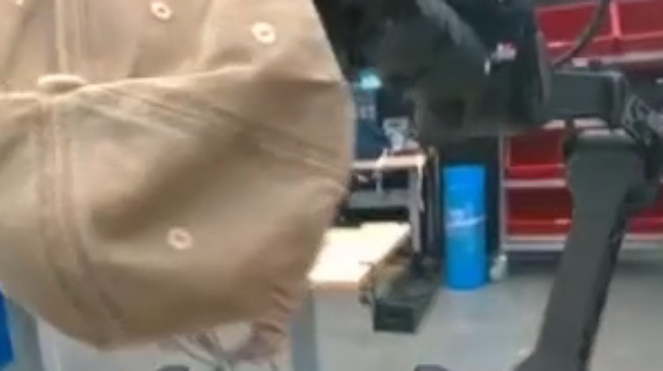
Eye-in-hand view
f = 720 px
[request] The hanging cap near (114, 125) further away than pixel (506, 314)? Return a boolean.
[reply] False
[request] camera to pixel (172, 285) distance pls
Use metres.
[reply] 0.286 metres
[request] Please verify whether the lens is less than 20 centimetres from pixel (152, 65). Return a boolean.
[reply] False
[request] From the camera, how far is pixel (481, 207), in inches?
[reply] 176.6 inches
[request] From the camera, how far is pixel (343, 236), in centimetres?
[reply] 248.6 centimetres
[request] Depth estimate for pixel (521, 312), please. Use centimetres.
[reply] 404.7 centimetres
